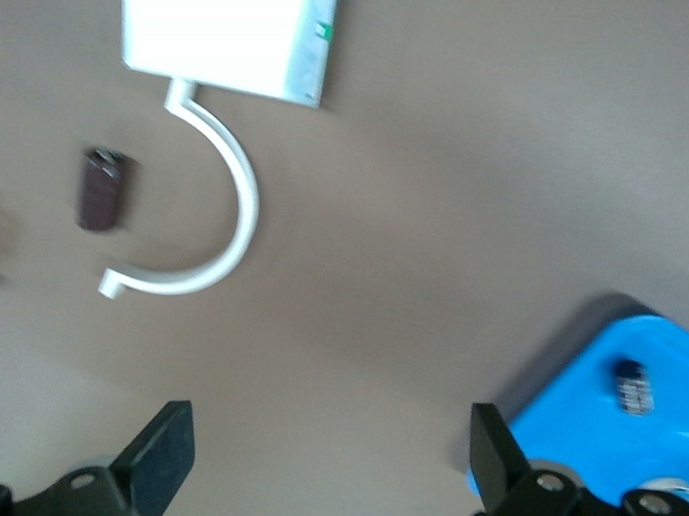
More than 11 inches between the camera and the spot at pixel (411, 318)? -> yes
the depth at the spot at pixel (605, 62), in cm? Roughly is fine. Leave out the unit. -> 34
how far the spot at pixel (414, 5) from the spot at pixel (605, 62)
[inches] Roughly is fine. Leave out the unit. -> 6
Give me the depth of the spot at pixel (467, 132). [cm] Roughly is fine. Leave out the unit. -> 37
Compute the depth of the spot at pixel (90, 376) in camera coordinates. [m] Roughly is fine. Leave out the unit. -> 0.48
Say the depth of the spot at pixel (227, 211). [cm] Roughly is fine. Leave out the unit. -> 40
